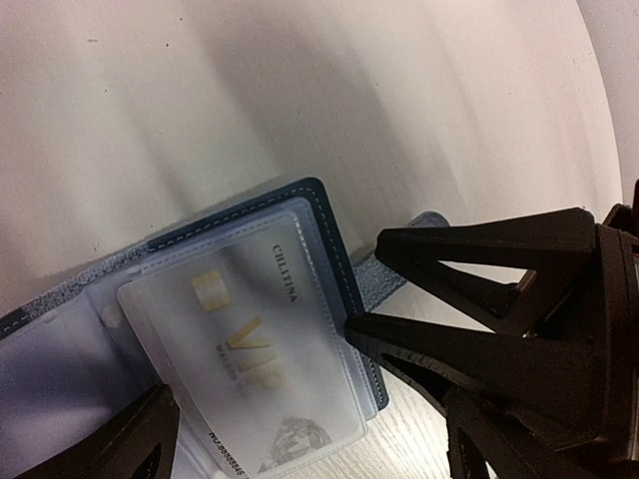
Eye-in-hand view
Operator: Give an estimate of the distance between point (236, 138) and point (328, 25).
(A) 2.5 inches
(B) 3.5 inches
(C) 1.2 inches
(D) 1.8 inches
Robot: (A) 2.5 inches
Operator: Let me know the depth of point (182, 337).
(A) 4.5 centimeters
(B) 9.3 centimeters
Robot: (B) 9.3 centimeters
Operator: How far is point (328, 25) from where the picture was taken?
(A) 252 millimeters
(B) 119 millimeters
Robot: (B) 119 millimeters
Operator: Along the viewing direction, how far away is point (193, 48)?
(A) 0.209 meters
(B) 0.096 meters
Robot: (B) 0.096 meters
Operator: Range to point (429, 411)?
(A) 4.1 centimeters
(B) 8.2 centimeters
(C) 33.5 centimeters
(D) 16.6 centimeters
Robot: (D) 16.6 centimeters
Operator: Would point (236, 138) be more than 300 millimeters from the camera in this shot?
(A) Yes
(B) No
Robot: (B) No
